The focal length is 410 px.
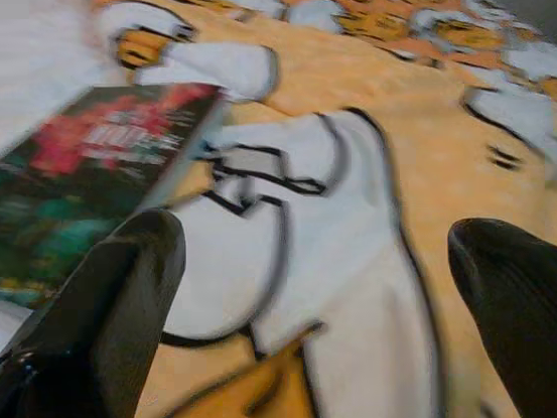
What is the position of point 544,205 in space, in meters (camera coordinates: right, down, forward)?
(0.170, -0.002, 0.256)

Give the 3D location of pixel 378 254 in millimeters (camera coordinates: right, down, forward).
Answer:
(54, 24, 219)

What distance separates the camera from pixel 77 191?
257 millimetres

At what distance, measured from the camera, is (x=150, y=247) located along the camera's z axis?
0.265 ft

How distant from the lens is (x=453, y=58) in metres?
0.527

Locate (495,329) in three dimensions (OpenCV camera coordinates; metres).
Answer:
(0.045, 0.025, 0.085)

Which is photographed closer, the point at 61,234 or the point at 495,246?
the point at 495,246

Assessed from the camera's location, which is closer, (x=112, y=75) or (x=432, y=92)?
(x=432, y=92)

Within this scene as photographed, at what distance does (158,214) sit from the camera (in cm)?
9.6

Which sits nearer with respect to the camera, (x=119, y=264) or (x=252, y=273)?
(x=119, y=264)

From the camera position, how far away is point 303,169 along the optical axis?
26.6 cm

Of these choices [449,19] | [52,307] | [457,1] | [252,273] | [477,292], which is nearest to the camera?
[52,307]

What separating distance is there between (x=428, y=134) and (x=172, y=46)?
0.825ft

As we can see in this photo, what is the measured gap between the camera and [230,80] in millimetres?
357

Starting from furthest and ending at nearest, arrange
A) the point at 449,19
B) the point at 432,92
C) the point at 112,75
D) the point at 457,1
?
the point at 457,1, the point at 449,19, the point at 112,75, the point at 432,92

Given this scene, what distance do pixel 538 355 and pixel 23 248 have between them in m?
0.247

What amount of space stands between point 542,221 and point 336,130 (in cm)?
14.4

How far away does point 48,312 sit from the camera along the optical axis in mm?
62

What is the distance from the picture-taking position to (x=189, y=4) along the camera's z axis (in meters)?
0.458

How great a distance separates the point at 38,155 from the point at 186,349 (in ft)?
0.624

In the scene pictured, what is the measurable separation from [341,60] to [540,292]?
345mm

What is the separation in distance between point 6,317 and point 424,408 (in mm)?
209

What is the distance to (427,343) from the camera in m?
0.177
